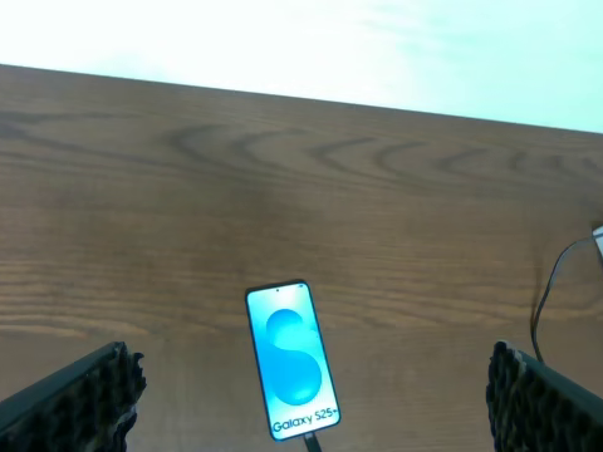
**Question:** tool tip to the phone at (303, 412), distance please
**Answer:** 14.2 in

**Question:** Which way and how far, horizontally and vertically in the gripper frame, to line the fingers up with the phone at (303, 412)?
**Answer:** 0.6 in left / 11.2 in down

